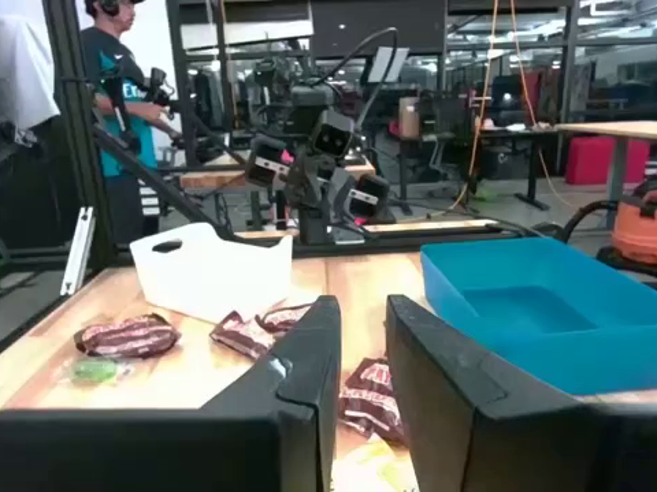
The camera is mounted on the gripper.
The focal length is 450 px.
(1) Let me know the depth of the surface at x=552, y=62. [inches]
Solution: Roughly 168.5 in
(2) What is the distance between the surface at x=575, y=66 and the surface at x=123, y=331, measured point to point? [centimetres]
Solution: Roughly 511.8 cm
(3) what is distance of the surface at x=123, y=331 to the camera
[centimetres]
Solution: Roughly 49.0 cm
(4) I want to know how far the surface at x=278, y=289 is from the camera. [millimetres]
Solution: Roughly 587 mm
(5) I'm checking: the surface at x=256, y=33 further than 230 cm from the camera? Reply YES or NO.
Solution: YES
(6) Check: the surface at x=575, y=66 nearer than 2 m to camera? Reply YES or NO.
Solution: NO
